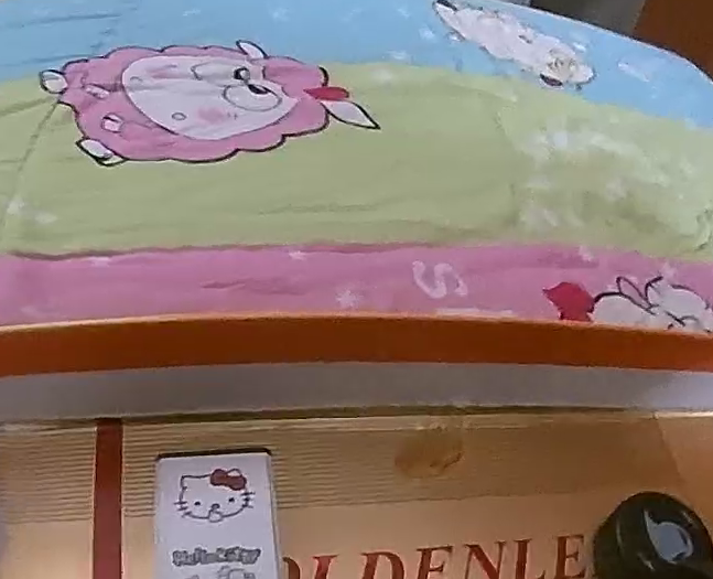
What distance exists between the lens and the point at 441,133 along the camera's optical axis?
27.2 centimetres

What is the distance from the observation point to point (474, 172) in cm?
25.5

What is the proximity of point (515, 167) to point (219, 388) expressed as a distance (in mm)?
167

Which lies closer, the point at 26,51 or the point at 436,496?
the point at 436,496

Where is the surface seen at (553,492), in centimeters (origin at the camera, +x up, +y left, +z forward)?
(-4.7, -4.9, 15.5)

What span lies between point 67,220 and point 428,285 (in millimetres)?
112

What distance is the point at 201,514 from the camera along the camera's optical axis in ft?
0.401

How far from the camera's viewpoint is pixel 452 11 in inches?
15.31

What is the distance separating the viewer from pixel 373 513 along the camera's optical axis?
14.2cm

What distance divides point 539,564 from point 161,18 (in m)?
0.307

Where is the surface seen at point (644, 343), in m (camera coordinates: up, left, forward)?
(-0.010, -0.072, 0.161)

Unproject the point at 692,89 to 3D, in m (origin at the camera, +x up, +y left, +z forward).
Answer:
(0.152, -0.228, 0.417)

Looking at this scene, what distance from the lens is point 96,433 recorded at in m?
0.143

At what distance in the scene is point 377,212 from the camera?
0.225 meters

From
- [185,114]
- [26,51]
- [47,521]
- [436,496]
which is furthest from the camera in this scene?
[26,51]

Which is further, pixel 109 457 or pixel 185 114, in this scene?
pixel 185 114

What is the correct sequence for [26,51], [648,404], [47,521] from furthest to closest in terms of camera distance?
[26,51] → [648,404] → [47,521]

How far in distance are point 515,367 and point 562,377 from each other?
1.5 centimetres

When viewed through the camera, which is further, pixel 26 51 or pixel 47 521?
pixel 26 51

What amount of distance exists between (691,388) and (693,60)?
2.514 ft

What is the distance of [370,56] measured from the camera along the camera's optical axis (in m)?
0.315

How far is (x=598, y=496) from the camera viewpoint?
0.156 m

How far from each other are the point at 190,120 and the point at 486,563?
0.628 ft
